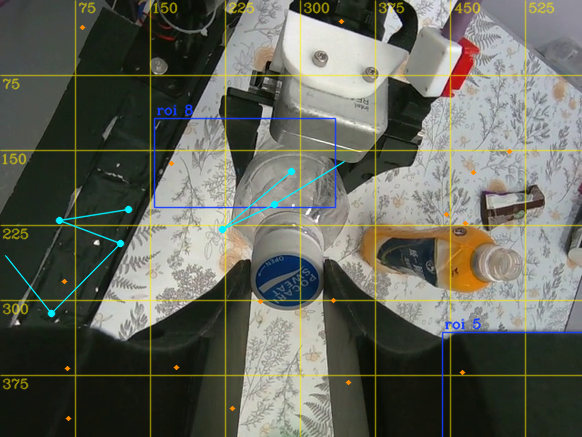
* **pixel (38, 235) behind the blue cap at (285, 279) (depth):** 24.6 cm.
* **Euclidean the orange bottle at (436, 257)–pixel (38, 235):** 41.2 cm.
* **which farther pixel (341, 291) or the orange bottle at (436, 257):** The orange bottle at (436, 257).
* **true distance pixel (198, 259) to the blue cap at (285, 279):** 31.7 cm.
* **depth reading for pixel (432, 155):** 52.9 cm.
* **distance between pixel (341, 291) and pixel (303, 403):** 42.6 cm.
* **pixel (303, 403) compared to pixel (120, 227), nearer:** Pixel (120, 227).
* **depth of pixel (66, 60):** 38.4 cm.
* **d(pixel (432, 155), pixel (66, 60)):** 48.3 cm.
